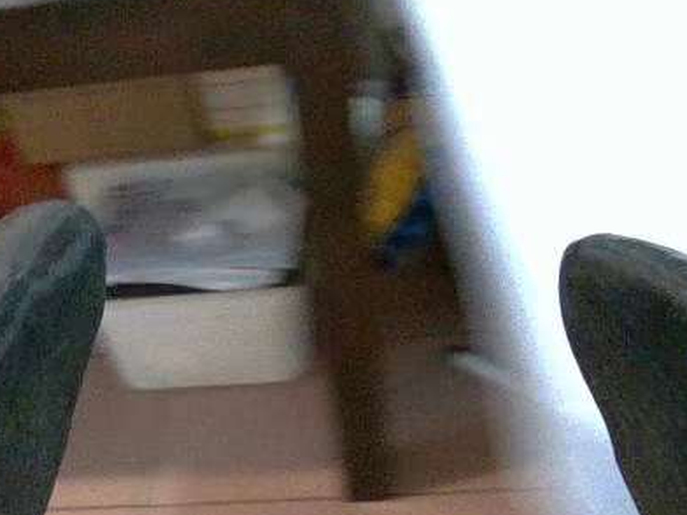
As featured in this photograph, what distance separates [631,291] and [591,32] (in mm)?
252

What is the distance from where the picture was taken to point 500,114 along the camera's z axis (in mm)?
259

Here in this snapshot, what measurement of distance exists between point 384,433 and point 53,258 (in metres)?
0.806

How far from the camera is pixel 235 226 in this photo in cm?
97.2

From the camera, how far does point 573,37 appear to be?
0.307 m

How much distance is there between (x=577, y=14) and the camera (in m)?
0.326

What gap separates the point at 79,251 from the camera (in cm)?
8.7

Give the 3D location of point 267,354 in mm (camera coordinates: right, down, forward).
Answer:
(-111, 140, 1040)

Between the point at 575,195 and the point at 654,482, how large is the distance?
14.3 cm

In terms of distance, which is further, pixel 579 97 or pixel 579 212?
pixel 579 97

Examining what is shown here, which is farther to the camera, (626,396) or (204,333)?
(204,333)

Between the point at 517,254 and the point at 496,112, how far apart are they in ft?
0.253

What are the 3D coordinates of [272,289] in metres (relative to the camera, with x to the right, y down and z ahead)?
(-0.095, 0.042, 0.944)

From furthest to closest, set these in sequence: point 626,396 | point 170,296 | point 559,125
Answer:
1. point 170,296
2. point 559,125
3. point 626,396

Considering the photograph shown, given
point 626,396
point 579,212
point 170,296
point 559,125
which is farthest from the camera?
point 170,296

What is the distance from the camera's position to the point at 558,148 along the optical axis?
23.7cm

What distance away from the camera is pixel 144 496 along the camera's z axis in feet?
3.171

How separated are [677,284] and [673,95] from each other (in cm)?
20.0

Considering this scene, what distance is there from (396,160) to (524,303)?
28.33 inches

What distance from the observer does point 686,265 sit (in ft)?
0.278

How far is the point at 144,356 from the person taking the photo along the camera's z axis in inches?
40.91

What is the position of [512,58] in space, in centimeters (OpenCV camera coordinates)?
(7.0, -8.3, 29.7)
